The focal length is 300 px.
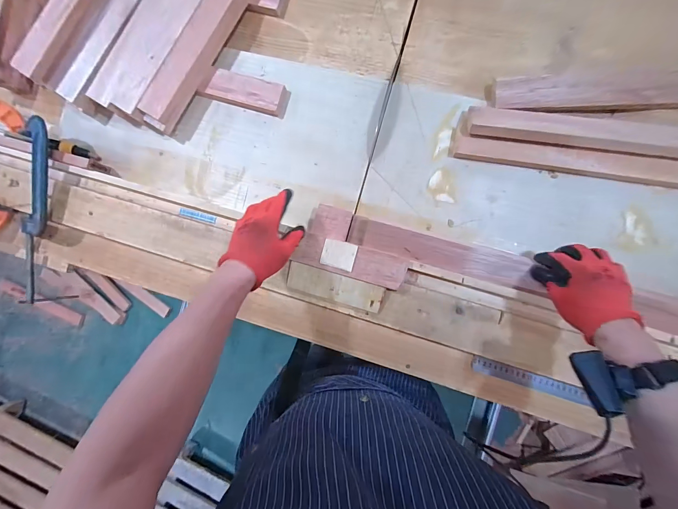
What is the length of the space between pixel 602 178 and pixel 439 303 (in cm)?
35.8

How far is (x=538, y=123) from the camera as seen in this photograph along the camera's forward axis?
0.518m

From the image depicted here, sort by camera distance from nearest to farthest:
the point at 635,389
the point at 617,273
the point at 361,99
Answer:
the point at 635,389
the point at 617,273
the point at 361,99

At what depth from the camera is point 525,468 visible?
1240 millimetres

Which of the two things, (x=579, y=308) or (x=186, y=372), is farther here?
(x=579, y=308)

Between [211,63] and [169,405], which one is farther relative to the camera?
[211,63]

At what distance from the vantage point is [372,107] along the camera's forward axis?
1.958 feet

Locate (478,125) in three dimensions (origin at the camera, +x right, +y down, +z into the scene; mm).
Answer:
(243, -225, 528)

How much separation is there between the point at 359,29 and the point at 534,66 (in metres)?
0.344

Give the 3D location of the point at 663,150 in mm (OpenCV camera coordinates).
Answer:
(597, -192, 560)

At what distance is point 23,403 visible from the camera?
155.4 cm

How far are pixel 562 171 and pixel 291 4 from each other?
0.632m

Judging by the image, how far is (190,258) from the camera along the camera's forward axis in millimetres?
598

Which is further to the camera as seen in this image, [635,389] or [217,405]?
[217,405]

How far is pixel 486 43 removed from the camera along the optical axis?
1.914 feet

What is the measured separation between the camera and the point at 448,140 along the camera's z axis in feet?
1.897

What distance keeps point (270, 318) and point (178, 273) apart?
219 mm

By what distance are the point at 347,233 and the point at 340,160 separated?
157 mm

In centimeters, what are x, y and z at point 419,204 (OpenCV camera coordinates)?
(15.5, -9.5, 58.5)

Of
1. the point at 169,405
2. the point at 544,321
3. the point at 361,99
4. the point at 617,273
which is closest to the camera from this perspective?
the point at 169,405

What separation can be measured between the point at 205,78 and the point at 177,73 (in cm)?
5.1

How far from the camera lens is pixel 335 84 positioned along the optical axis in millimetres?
614

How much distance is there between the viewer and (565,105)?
53.3 cm
